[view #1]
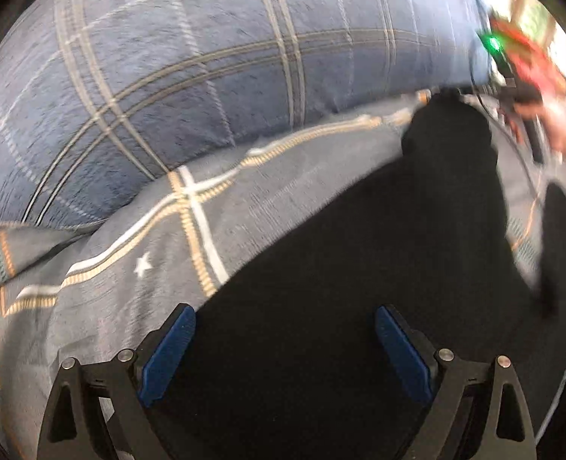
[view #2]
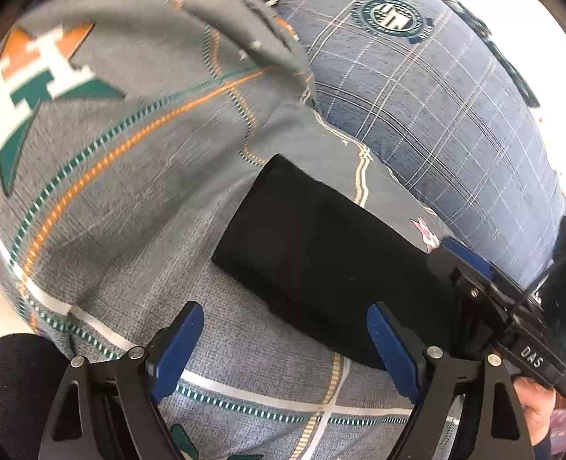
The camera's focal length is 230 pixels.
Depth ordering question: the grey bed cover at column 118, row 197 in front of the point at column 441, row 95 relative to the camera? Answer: Yes.
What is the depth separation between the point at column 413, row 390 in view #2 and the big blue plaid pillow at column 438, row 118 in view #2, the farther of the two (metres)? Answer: The offset in depth of the big blue plaid pillow at column 438, row 118 in view #2 relative to the point at column 413, row 390 in view #2 is 0.309 m.
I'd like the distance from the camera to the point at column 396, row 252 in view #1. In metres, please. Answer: The point at column 396, row 252 in view #1 sits 0.124 m from the camera.
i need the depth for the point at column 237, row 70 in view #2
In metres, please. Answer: Judging by eye, the point at column 237, row 70 in view #2 is 0.195 m from the camera.
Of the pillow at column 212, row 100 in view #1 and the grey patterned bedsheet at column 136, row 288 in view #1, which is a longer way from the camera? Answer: For the pillow at column 212, row 100 in view #1 versus the grey patterned bedsheet at column 136, row 288 in view #1, the deeper object is the pillow.
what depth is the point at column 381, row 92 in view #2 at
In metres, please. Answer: Along the camera's viewing axis, the point at column 381, row 92 in view #2 is 0.367 m out.
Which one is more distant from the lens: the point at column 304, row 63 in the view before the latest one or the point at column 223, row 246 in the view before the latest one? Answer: Checking the point at column 304, row 63 in the view before the latest one against the point at column 223, row 246 in the view before the latest one, the farther from the camera turns out to be the point at column 304, row 63 in the view before the latest one.
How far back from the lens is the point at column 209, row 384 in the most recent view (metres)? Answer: The point at column 209, row 384 in the most recent view lies at roughly 0.112 m from the camera.
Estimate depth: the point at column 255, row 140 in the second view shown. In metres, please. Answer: Relative to the camera, the point at column 255, row 140 in the second view shown sits at a depth of 0.238 m.
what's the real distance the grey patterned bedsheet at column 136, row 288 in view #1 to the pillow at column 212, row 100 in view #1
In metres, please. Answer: The straight-line distance between the grey patterned bedsheet at column 136, row 288 in view #1 and the pillow at column 212, row 100 in view #1 is 0.155 m.
